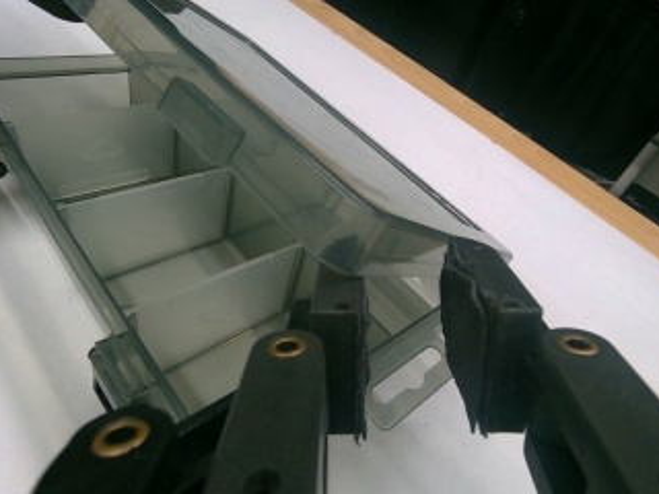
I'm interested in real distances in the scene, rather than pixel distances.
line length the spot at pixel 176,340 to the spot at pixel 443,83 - 42.2 centimeters
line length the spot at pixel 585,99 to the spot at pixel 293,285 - 197.2 centimeters
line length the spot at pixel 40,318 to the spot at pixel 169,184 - 6.6 centimeters
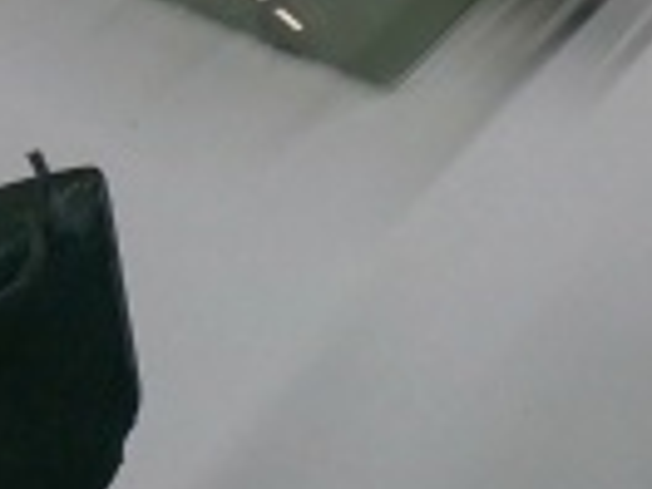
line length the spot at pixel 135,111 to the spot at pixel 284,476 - 9.7 centimeters
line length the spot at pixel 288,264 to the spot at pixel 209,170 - 3.2 centimeters
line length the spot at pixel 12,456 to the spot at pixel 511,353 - 9.5 centimeters
